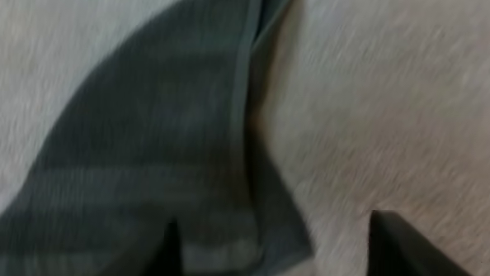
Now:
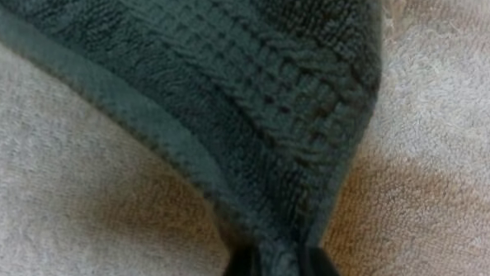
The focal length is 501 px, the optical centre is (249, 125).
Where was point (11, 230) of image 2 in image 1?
out of view
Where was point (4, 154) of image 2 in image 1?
out of view
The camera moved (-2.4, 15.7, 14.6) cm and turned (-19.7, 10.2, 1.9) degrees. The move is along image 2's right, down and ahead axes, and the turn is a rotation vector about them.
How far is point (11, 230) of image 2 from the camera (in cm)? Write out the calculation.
Same point in image 1: out of view, so can't triangulate
Estimated depth ≈ 20.7 cm
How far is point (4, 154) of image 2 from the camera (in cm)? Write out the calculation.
Same point in image 1: out of view, so can't triangulate
Estimated depth ≈ 20.1 cm
